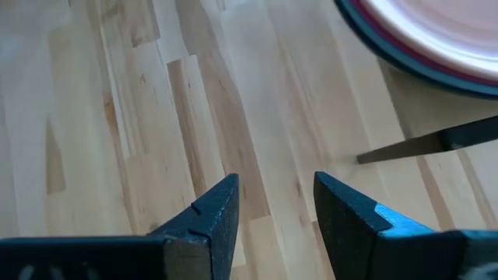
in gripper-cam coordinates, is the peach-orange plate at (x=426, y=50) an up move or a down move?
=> It has to go up to point at the peach-orange plate at (x=426, y=50).
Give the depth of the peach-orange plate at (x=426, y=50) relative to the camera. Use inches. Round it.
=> Estimated at 4 in.
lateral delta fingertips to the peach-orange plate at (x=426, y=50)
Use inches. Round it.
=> Roughly 3 in to the right.
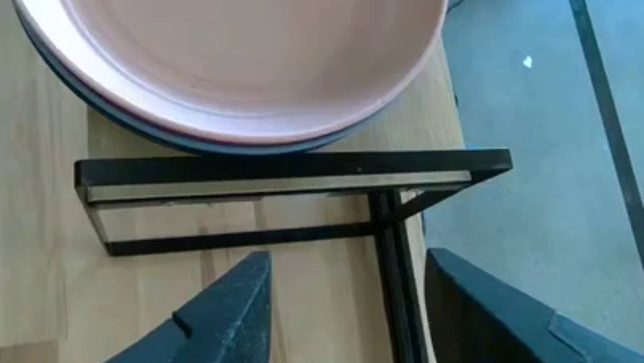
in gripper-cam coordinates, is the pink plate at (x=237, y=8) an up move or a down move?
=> It has to go up to point at the pink plate at (x=237, y=8).
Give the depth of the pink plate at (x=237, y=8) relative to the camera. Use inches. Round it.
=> Estimated at 10 in.
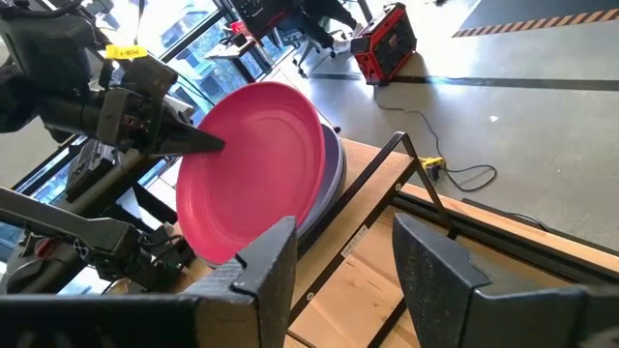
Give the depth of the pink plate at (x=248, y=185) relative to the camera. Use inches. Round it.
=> Estimated at 14 in.
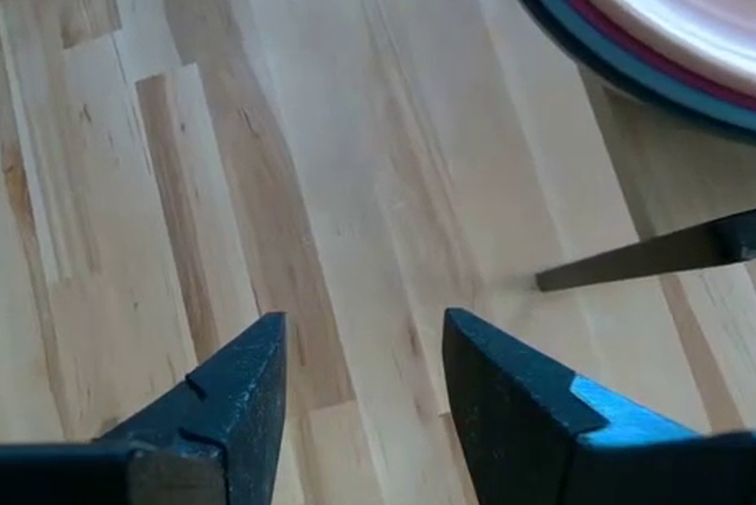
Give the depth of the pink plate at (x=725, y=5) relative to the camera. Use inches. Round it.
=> Estimated at 5 in.
